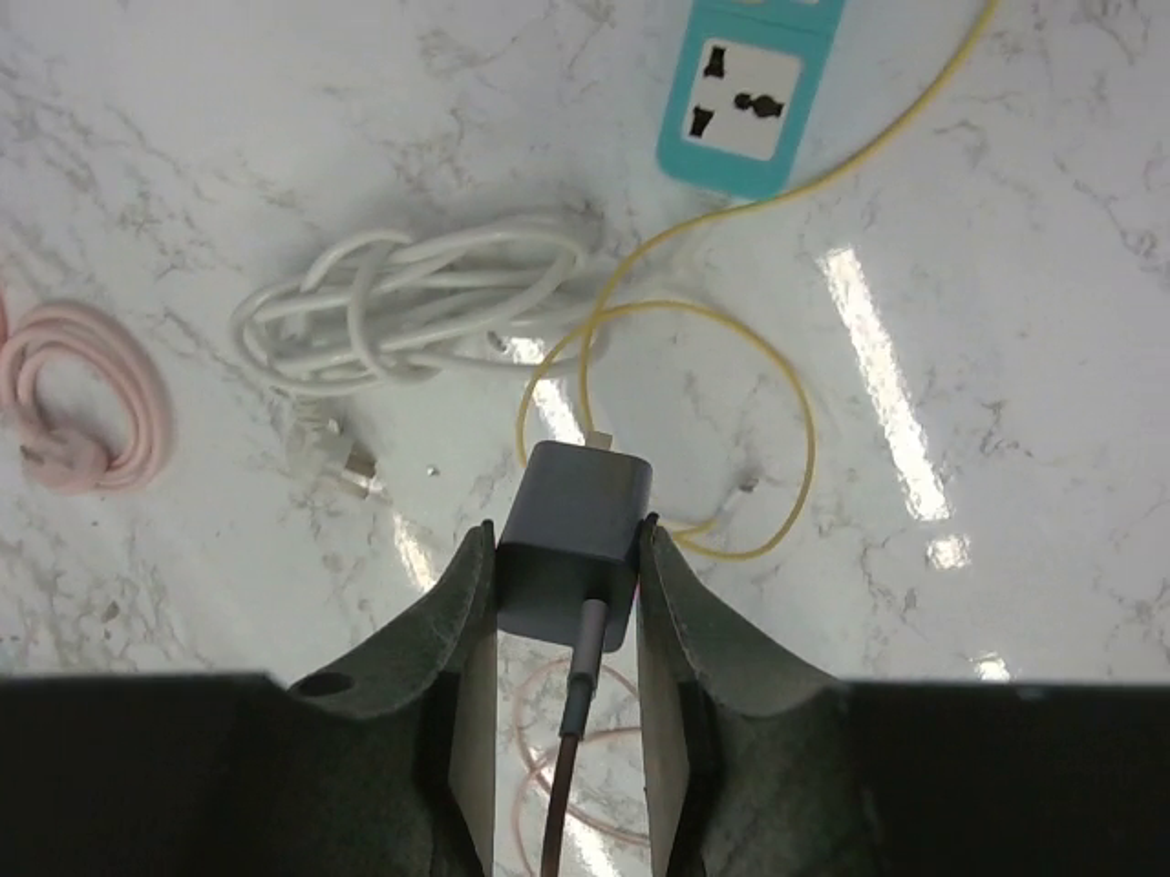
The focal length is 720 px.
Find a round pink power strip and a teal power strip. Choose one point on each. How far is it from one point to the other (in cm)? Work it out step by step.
Round pink power strip: pixel (63, 455), depth ≈ 39.7 cm
Teal power strip: pixel (754, 59), depth ≈ 24.1 cm
Difference across the image ≈ 37.6 cm
Depth difference = 39.7 - 24.1 = 15.6 cm
Straight-line distance = √(difference across the image² + depth difference²) = √(37.6² + 15.6²) = 40.7 cm
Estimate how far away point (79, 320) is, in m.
0.389
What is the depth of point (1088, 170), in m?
0.254
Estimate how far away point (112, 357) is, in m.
0.391
